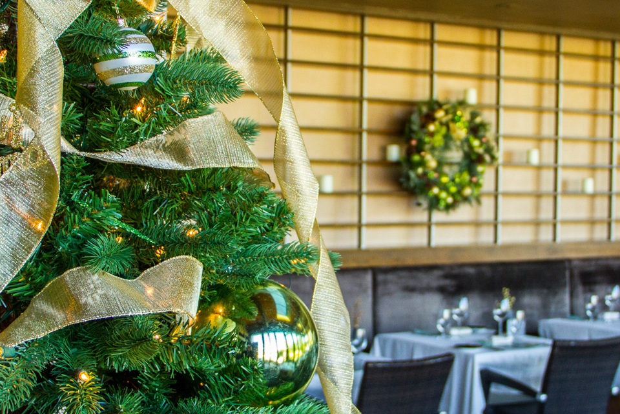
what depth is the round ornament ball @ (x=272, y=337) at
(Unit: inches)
42.7
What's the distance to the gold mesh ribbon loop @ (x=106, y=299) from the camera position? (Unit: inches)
35.8
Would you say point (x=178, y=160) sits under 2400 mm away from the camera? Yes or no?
yes
